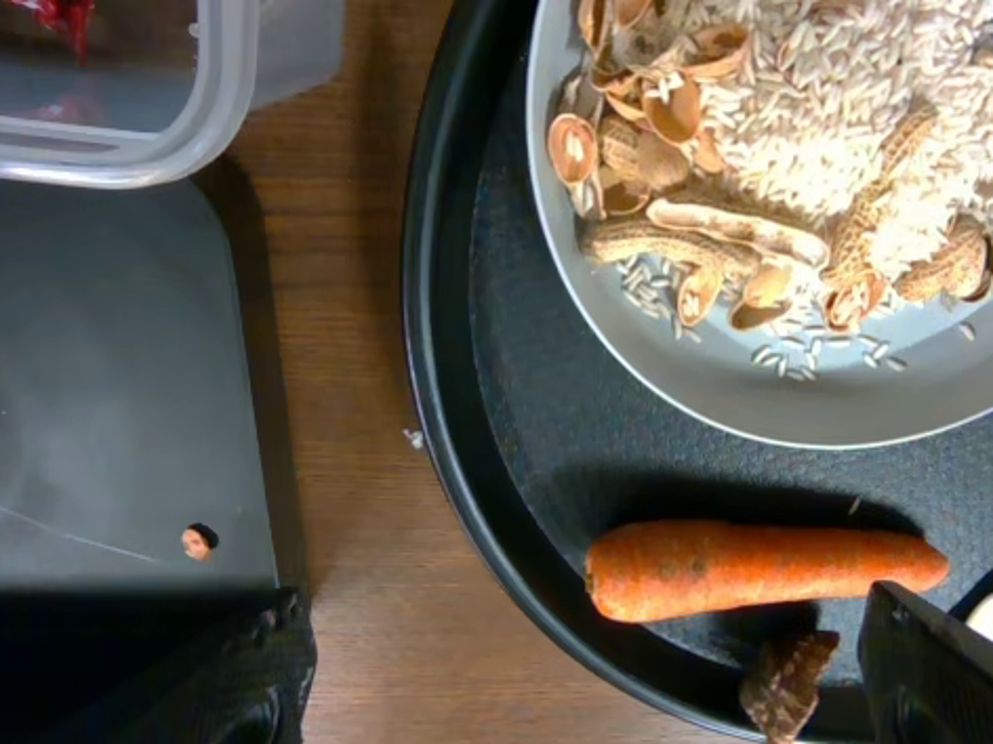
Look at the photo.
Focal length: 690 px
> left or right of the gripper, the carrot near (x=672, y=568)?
right
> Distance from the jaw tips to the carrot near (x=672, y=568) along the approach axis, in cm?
roughly 9.7 cm
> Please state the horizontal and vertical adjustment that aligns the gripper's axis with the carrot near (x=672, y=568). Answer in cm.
2.6 cm to the right, 7.6 cm down
